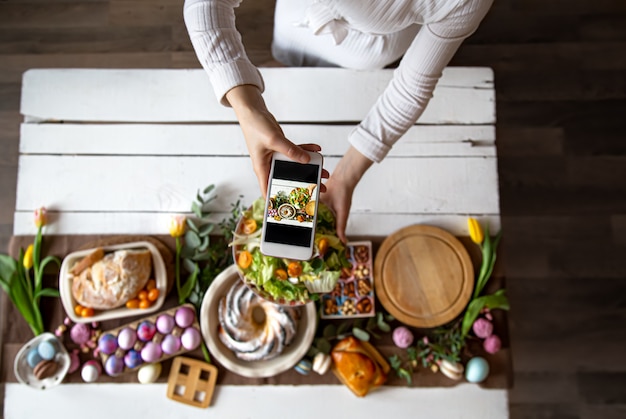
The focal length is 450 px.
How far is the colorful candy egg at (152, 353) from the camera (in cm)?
114.4
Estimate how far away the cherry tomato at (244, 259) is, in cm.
100.0
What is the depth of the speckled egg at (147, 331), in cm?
116.1
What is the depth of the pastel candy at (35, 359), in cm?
114.8
